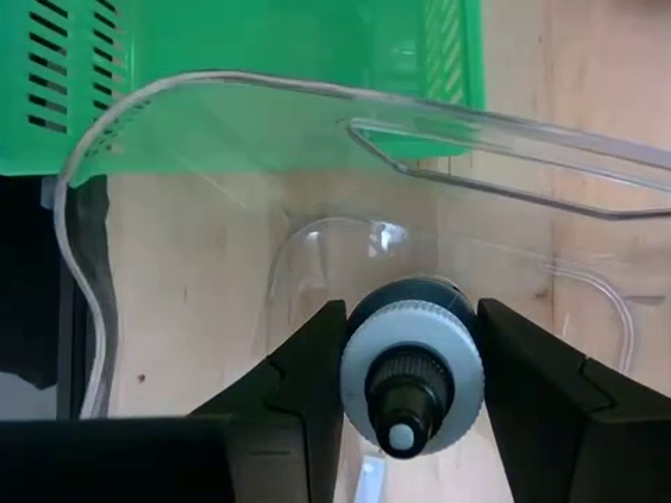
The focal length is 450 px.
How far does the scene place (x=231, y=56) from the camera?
0.20 metres

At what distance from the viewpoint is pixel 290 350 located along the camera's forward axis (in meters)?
0.08

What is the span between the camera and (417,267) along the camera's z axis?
180 mm

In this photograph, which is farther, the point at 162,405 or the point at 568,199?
the point at 162,405

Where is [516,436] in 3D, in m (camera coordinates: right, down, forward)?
(0.032, 0.033, 0.078)

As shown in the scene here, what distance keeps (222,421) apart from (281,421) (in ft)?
0.06

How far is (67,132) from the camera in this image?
6.76 inches

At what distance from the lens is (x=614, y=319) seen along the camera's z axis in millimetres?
166

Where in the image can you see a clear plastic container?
[354,109]

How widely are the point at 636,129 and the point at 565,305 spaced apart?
0.07 meters

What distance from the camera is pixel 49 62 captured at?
16.9cm

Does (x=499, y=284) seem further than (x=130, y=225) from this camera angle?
No

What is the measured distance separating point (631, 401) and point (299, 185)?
151 mm

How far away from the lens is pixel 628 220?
0.546ft

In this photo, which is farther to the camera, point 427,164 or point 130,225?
point 130,225

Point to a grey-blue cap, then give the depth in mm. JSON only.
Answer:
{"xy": [408, 366], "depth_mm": 79}

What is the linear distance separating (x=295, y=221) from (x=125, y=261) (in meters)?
0.08

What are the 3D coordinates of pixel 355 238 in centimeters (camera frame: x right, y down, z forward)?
(0.9, -0.5, 18.5)

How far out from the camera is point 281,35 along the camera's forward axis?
0.19 metres
